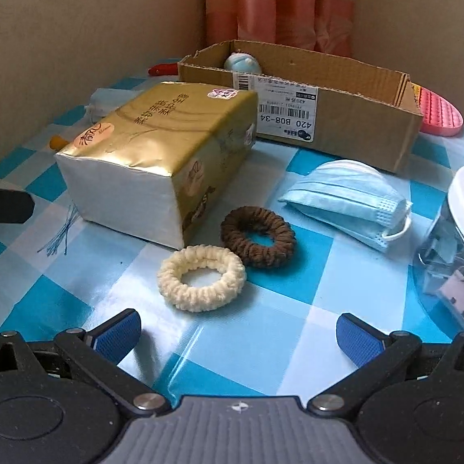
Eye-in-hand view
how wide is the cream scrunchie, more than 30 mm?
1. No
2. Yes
2. Yes
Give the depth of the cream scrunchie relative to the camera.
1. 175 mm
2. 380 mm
1. 175 mm
